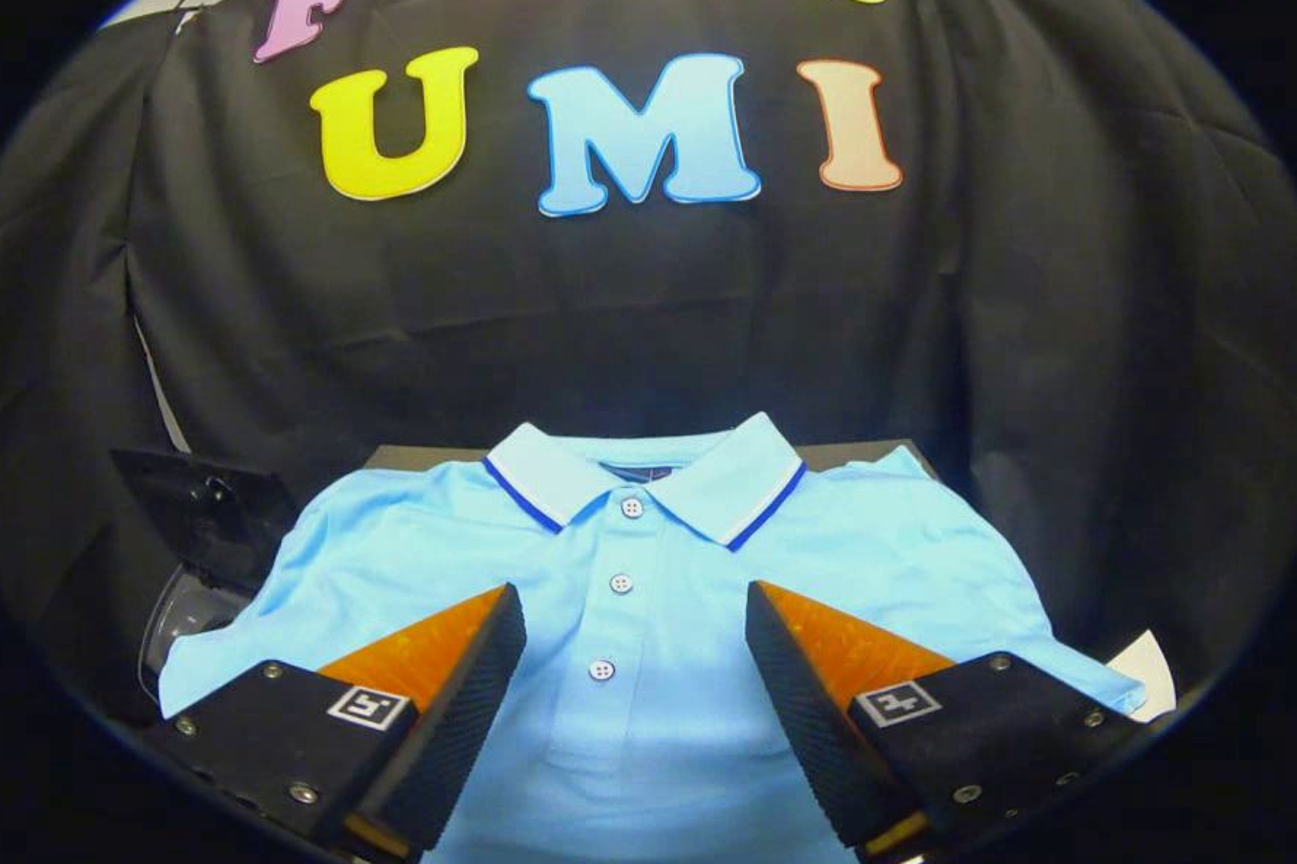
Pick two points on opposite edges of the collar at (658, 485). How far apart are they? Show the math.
Real size ≈ 15.2 cm
Edges: (506, 491), (798, 480)
Apparent size = √((798 − 506)² + (491 − 480)²) = 292 px
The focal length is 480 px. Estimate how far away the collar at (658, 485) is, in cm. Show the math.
Distance from the camera = focal length × real size / apparent size = 480 × 15.2 / 292 = 25.0 cm
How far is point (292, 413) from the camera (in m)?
0.766
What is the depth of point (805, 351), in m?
0.833
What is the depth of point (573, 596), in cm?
18.3
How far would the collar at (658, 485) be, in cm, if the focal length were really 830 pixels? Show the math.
Distance from the camera = focal length × real size / apparent size = 830 × 15.2 / 292 = 43.2 cm
